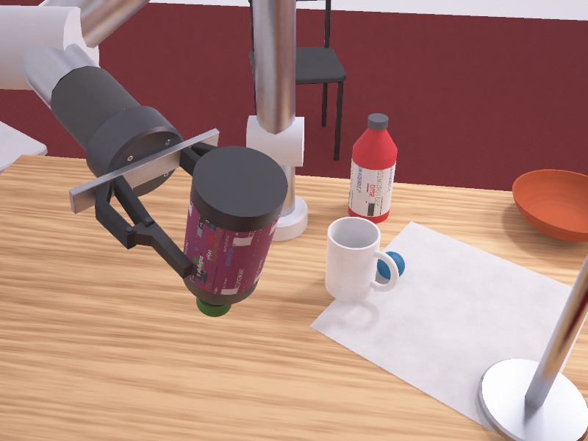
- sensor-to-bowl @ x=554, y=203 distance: 90.6 cm
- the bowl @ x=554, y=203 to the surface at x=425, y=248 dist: 26.4 cm
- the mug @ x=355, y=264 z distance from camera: 68.8 cm
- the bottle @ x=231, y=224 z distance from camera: 32.1 cm
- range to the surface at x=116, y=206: 91.1 cm
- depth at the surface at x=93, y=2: 47.7 cm
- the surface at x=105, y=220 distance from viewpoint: 37.9 cm
